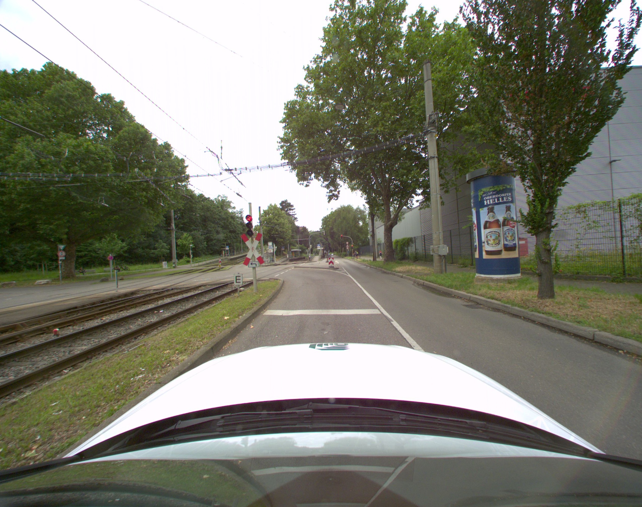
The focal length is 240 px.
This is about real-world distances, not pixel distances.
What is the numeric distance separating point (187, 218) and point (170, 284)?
5127cm

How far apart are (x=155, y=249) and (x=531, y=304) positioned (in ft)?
222

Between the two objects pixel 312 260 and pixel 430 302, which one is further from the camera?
pixel 312 260

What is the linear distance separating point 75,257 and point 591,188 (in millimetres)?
48084

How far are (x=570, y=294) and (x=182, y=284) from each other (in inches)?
720

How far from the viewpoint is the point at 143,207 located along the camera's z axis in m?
26.9

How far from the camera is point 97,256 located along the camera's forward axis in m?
46.2

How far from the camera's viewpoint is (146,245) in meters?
52.8

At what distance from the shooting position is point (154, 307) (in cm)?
809

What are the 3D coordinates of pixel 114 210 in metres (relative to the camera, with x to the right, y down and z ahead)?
(-23.67, -4.66, 26.98)

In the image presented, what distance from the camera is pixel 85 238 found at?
27982 mm

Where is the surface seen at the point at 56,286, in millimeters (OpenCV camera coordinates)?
(-24511, 3091, 21869)

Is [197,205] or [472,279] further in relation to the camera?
[197,205]

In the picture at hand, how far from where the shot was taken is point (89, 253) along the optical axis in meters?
45.2

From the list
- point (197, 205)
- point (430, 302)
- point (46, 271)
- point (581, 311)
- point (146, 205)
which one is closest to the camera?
point (581, 311)

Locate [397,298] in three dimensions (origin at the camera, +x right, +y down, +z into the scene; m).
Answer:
(2.38, 1.51, 7.90)

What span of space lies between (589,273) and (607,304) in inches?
204

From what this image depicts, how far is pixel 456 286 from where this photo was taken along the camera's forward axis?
878 centimetres

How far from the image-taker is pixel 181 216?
62104 millimetres

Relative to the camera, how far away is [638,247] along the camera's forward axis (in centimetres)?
764

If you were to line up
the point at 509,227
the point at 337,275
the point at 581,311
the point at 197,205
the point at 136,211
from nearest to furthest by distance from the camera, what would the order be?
the point at 581,311 < the point at 509,227 < the point at 337,275 < the point at 136,211 < the point at 197,205

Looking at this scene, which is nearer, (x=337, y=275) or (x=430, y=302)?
(x=430, y=302)

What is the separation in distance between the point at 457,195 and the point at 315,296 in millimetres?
19439
